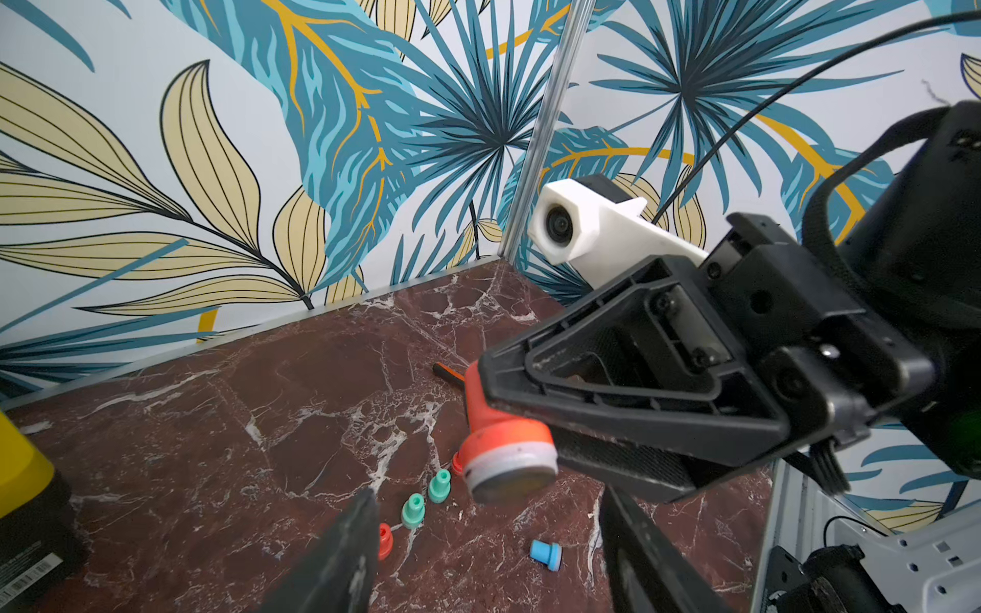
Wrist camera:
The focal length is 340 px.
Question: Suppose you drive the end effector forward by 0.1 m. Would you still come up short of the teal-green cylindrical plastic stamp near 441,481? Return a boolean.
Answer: true

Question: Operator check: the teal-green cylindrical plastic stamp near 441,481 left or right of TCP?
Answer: Left, no doubt.

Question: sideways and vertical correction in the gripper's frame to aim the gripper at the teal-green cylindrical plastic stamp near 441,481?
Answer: You'd move 0.058 m left and 0.273 m down.

